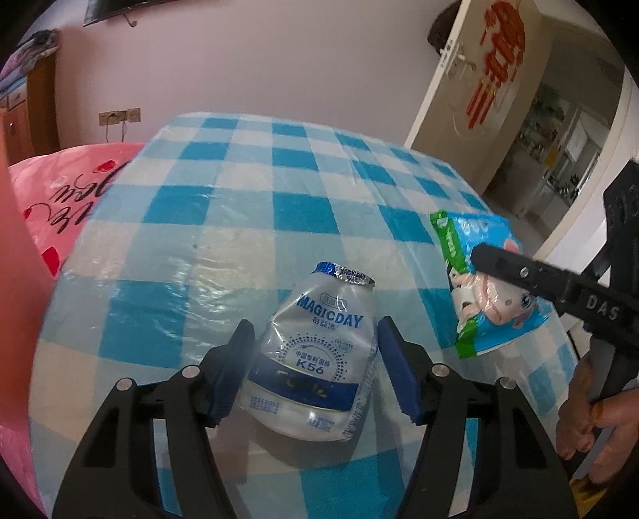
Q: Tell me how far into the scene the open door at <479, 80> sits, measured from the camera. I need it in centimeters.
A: I'd estimate 78cm.
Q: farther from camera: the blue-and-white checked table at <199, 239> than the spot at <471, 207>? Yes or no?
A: No
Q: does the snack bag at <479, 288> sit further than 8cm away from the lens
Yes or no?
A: Yes
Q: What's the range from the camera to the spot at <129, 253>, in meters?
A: Approximately 0.14m.
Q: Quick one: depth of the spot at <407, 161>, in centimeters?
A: 41cm.
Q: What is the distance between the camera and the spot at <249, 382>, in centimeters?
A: Approximately 10cm.
